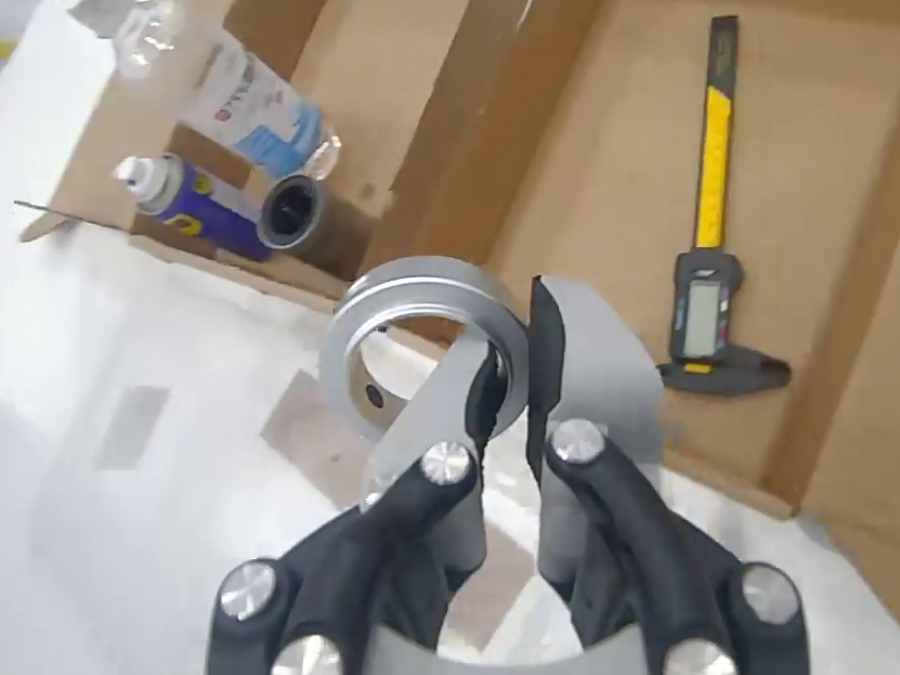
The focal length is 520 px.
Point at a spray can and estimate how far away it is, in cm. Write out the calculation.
Location: (200, 206)
Endpoints: (182, 232), (211, 174)
Apparent size = sqrt((211 - 182)^2 + (232 - 174)^2) = 65 px
Physical size ≈ 4.3 cm
Distance = focal length * physical size / apparent size = 520 * 4.3 / 65 = 34.4 cm
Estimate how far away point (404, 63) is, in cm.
40.6
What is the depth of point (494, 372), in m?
0.12
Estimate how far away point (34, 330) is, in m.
0.50
